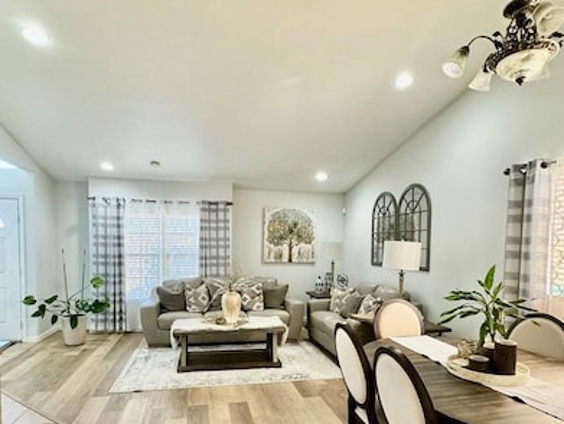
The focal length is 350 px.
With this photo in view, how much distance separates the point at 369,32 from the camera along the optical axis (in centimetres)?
301

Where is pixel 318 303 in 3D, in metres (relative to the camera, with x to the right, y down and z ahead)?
(0.54, 1.41, 5.07)

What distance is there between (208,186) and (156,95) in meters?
2.46

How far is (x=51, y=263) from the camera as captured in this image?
5.35m

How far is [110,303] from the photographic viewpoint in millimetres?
5297

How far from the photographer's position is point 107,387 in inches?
125

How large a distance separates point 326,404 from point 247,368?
1.18 metres

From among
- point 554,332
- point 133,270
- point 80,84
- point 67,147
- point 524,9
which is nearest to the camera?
point 524,9

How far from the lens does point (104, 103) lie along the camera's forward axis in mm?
3753

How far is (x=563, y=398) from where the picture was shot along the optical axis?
4.63ft

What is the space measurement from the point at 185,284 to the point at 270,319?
1.65 meters

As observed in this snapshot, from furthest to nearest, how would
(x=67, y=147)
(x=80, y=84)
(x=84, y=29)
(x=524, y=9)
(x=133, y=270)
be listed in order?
1. (x=133, y=270)
2. (x=67, y=147)
3. (x=80, y=84)
4. (x=84, y=29)
5. (x=524, y=9)

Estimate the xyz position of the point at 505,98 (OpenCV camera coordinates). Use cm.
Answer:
(201, -97, 336)

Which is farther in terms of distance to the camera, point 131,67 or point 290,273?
point 290,273

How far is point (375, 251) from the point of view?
531cm

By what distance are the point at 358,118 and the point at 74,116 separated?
3130 millimetres

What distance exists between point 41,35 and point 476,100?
3843 mm

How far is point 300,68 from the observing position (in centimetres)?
338

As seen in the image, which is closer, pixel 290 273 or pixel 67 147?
pixel 67 147

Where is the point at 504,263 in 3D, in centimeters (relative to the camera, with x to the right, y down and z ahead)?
(195, 48, 305)

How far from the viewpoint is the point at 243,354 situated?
4062mm

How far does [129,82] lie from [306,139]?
2.11 metres

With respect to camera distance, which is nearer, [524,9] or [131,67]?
[524,9]
